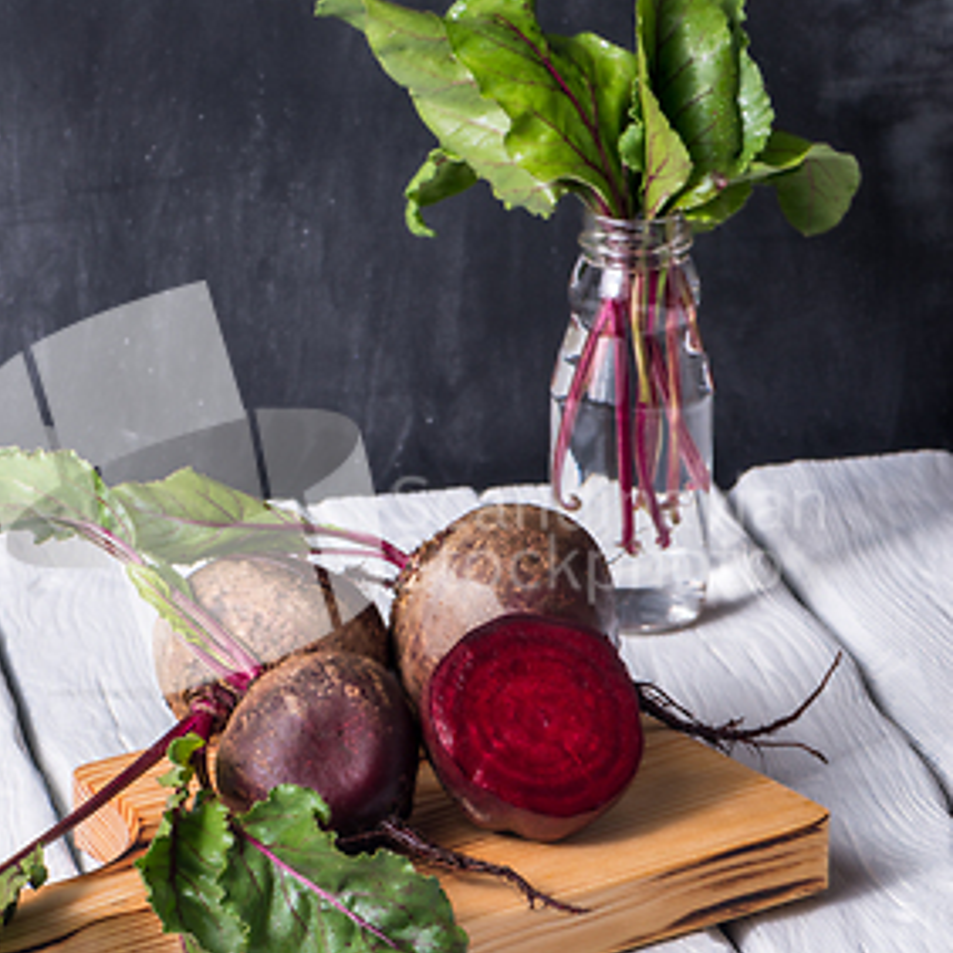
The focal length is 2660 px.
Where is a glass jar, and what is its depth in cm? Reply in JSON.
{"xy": [637, 417], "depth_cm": 104.6}
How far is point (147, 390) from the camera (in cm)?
122.2
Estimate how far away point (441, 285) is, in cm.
128.3
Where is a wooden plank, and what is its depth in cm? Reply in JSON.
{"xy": [609, 866], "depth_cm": 84.9}
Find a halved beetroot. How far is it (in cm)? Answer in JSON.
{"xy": [532, 724], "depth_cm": 84.6}
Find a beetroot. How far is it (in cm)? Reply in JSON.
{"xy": [265, 620], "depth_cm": 88.6}
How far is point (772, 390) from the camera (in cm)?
134.8
